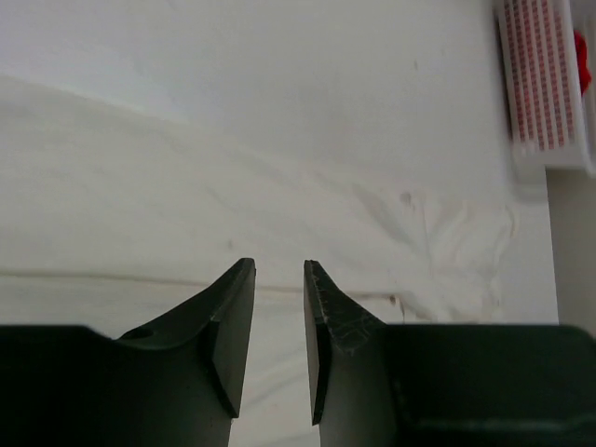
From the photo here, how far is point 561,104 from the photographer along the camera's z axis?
1.688 ft

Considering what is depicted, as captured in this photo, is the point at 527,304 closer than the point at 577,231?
Yes

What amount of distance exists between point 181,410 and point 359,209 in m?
0.325

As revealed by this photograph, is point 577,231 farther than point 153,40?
Yes

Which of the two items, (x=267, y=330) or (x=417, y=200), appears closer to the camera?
(x=267, y=330)

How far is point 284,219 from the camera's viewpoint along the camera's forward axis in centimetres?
31.7

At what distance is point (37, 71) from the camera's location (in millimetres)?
221

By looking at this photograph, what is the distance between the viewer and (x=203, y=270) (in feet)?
0.891

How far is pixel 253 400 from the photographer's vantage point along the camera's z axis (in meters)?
0.289

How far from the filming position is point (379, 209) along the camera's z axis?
388mm

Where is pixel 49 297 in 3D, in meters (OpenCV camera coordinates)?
(-0.143, 0.042, 0.215)

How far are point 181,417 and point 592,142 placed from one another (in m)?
0.715

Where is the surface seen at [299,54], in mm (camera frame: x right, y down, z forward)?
(8, -163, 343)

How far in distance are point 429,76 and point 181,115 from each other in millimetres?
343

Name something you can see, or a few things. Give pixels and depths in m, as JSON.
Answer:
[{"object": "cloth", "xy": [187, 186], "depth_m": 0.270}]

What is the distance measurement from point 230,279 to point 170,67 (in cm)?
21.6

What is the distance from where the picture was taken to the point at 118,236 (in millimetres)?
239

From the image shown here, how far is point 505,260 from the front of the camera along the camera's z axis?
21.55 inches
